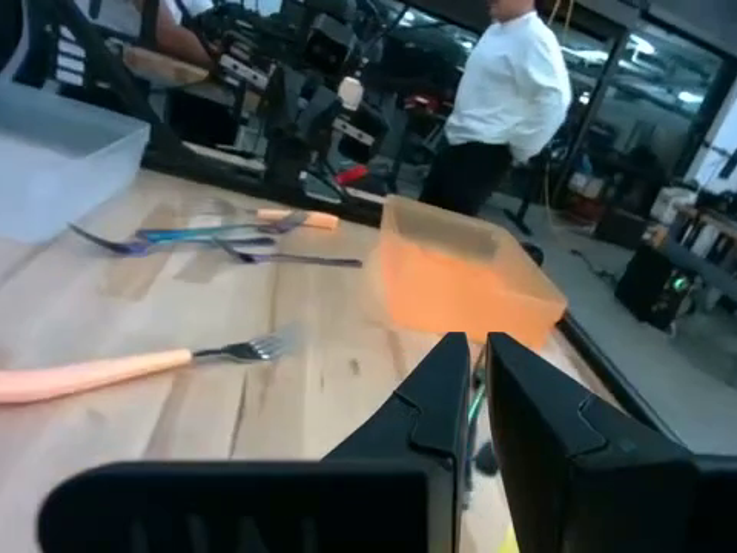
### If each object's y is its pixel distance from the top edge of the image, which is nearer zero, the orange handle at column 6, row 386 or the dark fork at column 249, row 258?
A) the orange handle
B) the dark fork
B)

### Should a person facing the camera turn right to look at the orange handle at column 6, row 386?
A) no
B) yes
B)

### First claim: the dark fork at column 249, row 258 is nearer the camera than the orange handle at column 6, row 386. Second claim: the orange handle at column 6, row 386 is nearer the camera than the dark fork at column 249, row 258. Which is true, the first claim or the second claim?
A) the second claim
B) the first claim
A)

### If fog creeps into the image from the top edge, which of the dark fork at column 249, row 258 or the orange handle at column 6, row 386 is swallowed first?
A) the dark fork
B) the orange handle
A)

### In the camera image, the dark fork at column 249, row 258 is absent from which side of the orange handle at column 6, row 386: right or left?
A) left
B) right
A)

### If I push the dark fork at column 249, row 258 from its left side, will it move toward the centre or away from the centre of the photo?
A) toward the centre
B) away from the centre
A)

